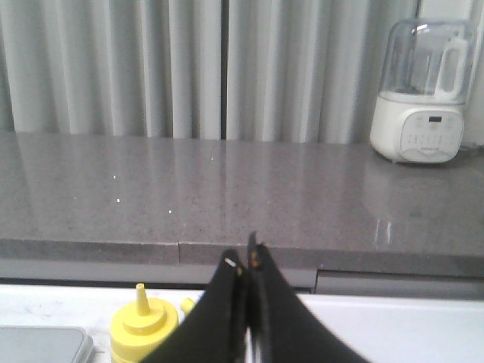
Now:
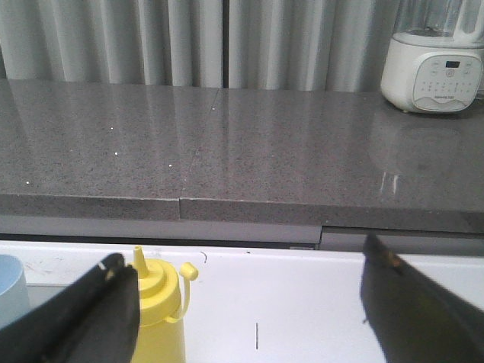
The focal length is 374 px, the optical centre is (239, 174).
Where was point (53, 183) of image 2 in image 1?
[57, 228]
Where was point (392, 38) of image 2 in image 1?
[379, 96]
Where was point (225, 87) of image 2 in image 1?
[223, 139]
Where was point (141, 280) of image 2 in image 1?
[143, 317]
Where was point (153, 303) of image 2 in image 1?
[154, 339]
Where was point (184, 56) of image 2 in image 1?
[185, 110]
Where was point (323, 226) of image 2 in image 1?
[318, 270]
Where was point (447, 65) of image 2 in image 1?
[430, 120]
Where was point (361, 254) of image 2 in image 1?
[354, 297]
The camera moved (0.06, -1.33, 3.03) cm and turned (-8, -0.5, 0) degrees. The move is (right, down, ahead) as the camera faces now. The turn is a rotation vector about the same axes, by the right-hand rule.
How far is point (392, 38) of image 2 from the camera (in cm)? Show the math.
Same point in image 1: (379, 96)
Lens distortion: small
Corrected for the turn = (379, 96) rotated by (8, 0.5, 0) degrees = (388, 39)
Disparity in x = 388 − 392 = -4 px, too small to triangulate
Estimated depth ≈ 97.3 cm
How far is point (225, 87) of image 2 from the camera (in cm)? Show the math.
Same point in image 1: (223, 139)
Lens distortion: small
Corrected for the turn = (223, 139) rotated by (8, 0.5, 0) degrees = (226, 85)
Disparity in y = 85 − 87 = -2 px, too small to triangulate
Estimated depth ≈ 117.8 cm
